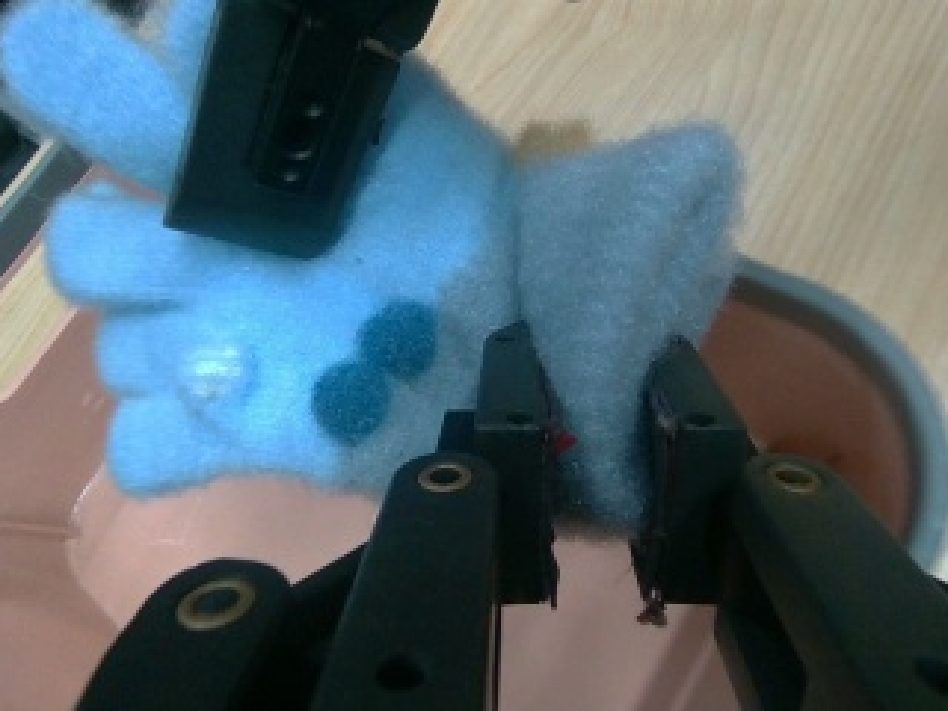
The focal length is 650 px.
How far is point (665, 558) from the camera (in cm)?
7.9
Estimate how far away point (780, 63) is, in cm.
24.7
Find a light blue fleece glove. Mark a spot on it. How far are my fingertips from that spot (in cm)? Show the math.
Where the fingertips would meet: pixel (576, 398), depth ~ 11.4 cm
Light blue fleece glove: pixel (288, 365), depth ~ 10.1 cm
Ahead = object depth - fingertip depth = 10.1 - 11.4 = -1.3 cm
Right of the fingertips ~ -4.6 cm
Down from the fingertips ~ -0.6 cm
Distance = sqrt(ahead**2 + right**2 + down**2) = sqrt((-1.3)**2 + (-4.6)**2 + (-0.6)**2) = 4.8 cm
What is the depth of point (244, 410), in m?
0.110
